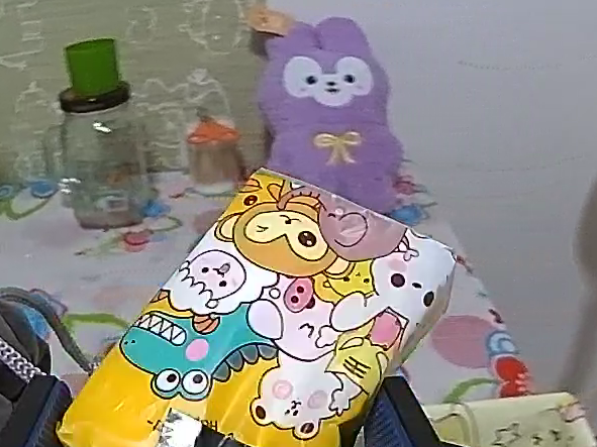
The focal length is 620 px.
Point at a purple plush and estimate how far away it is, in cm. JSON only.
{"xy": [325, 93], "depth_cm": 60.0}
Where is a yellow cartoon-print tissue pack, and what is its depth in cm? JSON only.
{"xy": [224, 412], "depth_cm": 10.4}
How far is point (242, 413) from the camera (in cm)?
10.3
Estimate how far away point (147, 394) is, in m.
0.107
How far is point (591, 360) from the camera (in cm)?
90.1
